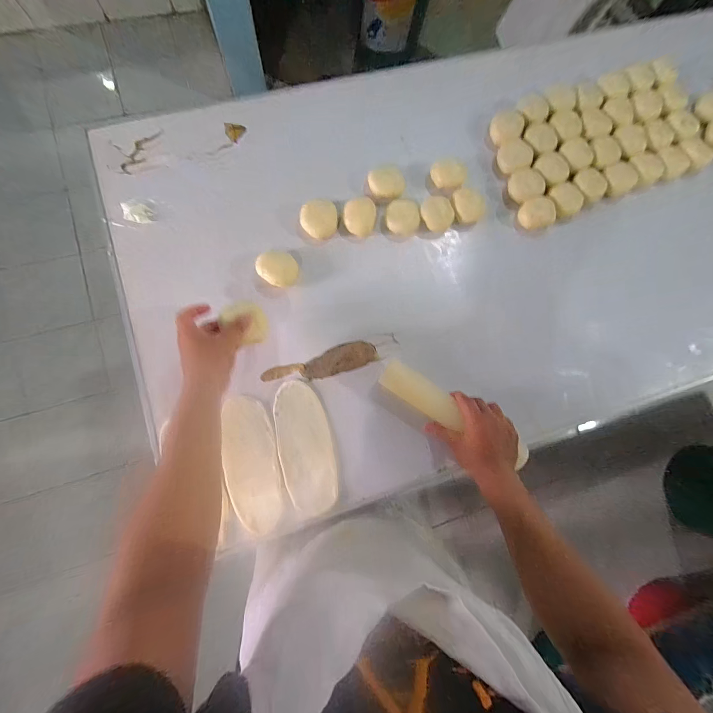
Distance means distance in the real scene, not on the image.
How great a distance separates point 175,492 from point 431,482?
0.353 meters

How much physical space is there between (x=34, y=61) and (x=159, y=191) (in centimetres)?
180.3

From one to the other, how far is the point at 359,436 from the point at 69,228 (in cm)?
172.9

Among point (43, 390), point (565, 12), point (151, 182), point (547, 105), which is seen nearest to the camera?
point (151, 182)

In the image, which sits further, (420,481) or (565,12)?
(565,12)

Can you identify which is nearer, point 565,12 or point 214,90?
point 565,12

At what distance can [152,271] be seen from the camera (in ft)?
1.728

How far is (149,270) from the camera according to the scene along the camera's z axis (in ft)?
1.723

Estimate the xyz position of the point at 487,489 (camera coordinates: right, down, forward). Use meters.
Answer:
(0.190, 0.194, 0.445)

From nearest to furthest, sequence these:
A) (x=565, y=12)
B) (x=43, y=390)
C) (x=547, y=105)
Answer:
(x=547, y=105)
(x=565, y=12)
(x=43, y=390)

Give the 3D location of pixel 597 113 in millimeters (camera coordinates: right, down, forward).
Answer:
(501, -505, 637)

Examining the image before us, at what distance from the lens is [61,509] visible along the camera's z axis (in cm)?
136.9

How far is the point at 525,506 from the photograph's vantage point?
1.348 feet

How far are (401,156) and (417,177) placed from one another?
58 mm

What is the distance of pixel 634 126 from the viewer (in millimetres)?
638

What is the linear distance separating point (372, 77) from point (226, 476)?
2.708 feet

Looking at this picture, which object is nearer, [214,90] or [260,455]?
[260,455]

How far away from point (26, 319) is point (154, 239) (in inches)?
47.10

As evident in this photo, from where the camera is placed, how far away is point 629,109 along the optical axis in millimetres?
642

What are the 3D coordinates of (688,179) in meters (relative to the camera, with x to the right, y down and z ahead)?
(0.711, -0.379, 0.655)

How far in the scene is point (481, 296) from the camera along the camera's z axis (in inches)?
24.02

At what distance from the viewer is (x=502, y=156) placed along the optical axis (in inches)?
24.18

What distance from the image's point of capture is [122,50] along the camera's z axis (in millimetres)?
1519
